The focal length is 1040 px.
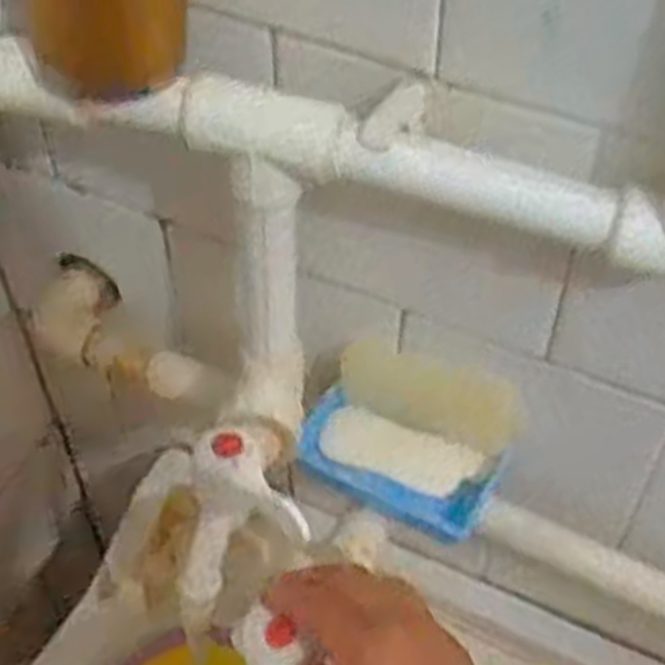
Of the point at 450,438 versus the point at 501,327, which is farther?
the point at 450,438

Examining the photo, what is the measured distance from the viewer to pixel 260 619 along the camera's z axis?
18.98 inches

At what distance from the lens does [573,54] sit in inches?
15.60

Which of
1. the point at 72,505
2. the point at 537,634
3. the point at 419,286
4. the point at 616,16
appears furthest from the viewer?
the point at 72,505

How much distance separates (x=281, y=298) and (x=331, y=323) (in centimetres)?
7.6

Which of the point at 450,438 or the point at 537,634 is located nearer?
the point at 450,438

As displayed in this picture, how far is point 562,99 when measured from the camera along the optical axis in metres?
0.412

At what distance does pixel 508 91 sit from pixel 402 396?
0.710ft

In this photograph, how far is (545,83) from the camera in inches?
16.19

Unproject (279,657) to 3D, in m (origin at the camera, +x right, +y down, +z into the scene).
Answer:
(-0.024, 0.150, 0.479)

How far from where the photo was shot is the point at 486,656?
2.391ft

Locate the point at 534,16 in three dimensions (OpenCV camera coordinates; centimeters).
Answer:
(7.7, -12.0, 39.4)

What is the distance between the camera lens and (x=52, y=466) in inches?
34.53

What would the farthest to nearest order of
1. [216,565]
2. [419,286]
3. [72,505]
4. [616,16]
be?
[72,505], [419,286], [216,565], [616,16]

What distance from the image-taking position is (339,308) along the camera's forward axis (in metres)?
0.578

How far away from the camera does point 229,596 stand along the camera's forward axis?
0.594 m

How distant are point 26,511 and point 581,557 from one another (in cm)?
46.9

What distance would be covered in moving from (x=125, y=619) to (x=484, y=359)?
370 millimetres

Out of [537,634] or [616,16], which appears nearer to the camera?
[616,16]

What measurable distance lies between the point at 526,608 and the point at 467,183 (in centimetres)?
38.7

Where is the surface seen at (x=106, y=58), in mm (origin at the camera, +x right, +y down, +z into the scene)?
(-95, -115, 442)

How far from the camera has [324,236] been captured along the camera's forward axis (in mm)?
551
